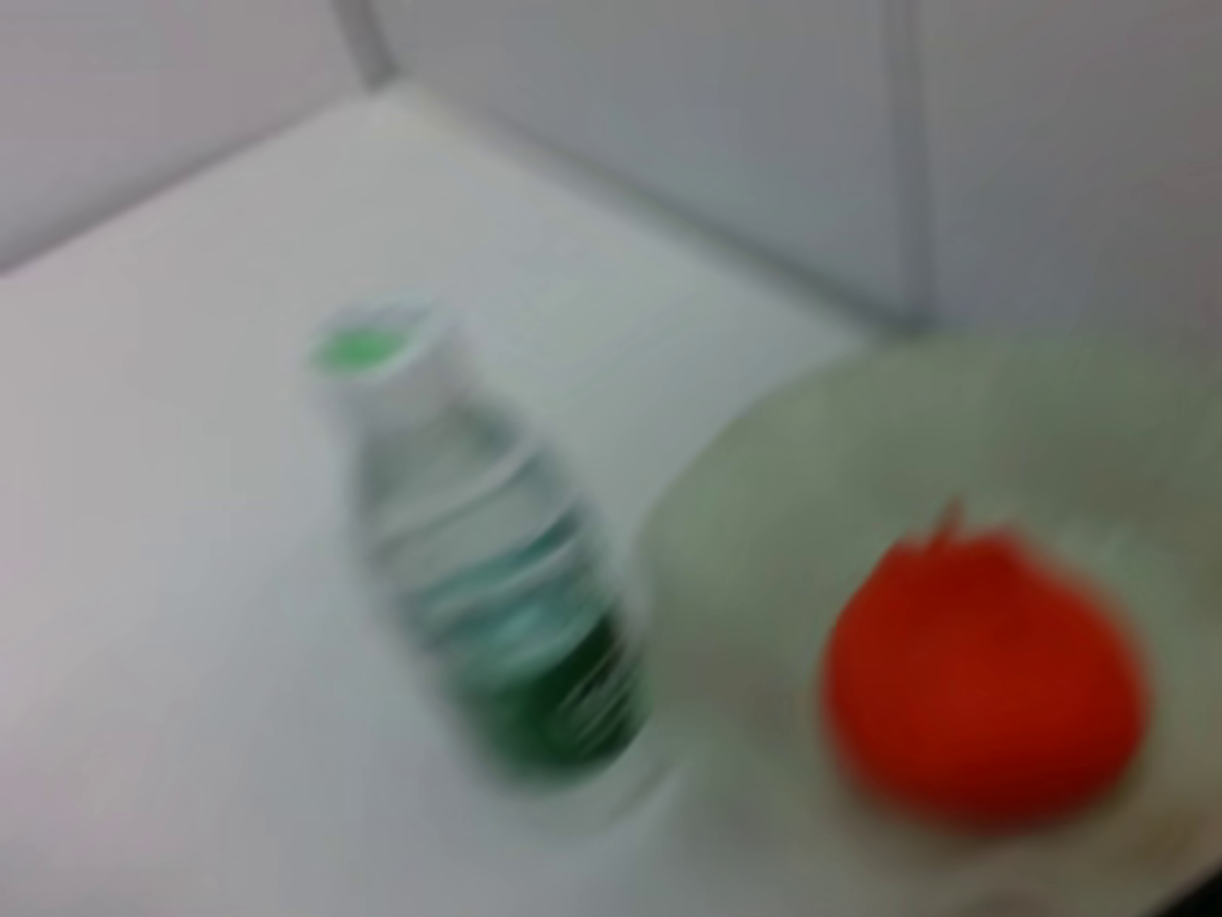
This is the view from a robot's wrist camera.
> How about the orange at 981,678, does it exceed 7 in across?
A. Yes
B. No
B
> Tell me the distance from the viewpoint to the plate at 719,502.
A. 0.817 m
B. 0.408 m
B
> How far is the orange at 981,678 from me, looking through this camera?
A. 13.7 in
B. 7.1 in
A
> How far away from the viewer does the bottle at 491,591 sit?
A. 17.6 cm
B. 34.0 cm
B
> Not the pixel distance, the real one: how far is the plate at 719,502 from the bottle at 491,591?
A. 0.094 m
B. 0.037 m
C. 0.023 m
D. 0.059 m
A
